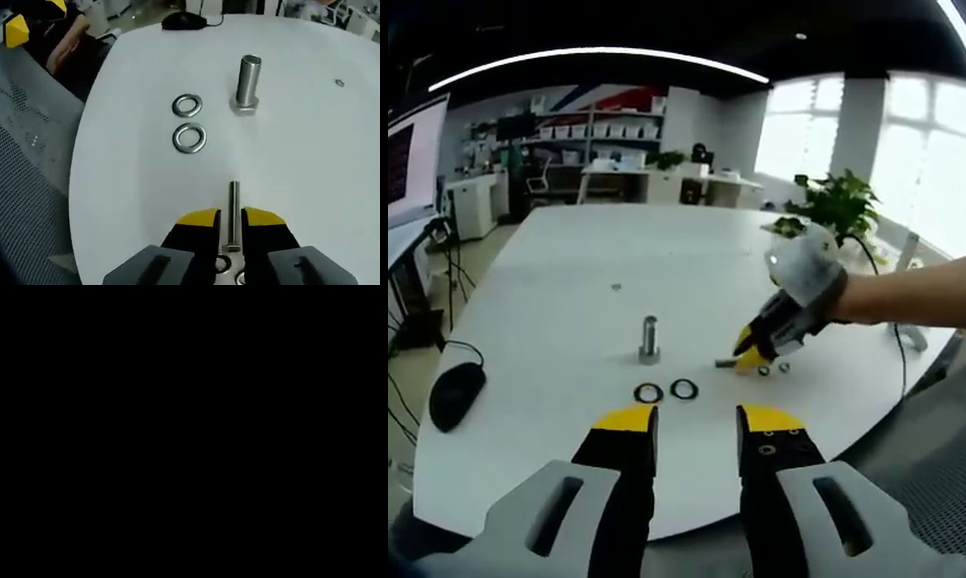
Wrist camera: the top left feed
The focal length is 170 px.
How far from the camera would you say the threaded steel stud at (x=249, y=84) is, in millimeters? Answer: approximately 145 millimeters
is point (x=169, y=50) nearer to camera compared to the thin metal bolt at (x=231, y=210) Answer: no
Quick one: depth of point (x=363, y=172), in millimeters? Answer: approximately 114 millimeters
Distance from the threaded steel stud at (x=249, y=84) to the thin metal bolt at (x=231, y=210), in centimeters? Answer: approximately 11.8 centimeters
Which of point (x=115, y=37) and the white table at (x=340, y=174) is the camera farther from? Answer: point (x=115, y=37)
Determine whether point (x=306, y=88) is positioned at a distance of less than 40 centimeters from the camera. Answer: yes
